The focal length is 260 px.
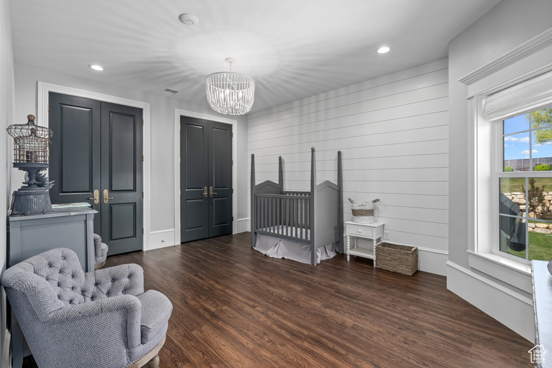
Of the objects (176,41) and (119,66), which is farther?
(119,66)

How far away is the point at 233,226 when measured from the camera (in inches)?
210

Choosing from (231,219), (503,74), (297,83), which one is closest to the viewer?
(503,74)

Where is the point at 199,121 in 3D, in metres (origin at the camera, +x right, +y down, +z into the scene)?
(-1.41, -1.15, 4.82)

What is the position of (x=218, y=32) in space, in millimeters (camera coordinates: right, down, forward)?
(-553, -1442, 2486)

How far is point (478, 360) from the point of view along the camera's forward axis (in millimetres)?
1625

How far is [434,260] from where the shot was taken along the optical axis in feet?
10.1

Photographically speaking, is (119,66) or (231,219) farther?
(231,219)

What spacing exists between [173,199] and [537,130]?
454 centimetres

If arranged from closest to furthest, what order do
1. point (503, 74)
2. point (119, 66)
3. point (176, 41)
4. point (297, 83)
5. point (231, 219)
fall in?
point (503, 74) < point (176, 41) < point (119, 66) < point (297, 83) < point (231, 219)

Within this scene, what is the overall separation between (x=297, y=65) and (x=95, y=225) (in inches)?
138

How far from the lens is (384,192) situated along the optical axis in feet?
11.5

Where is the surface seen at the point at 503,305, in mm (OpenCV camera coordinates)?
(1778, 945, 2035)

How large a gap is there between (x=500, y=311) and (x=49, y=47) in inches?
191

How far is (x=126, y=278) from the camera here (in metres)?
1.71

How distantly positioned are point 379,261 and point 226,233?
9.90 feet

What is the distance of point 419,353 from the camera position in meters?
1.69

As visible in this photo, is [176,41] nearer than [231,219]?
Yes

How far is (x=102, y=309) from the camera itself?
4.02 feet

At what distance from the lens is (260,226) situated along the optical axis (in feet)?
13.7

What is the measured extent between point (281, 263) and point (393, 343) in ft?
6.30

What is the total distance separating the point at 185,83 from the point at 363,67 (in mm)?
2473

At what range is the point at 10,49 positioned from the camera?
7.36ft
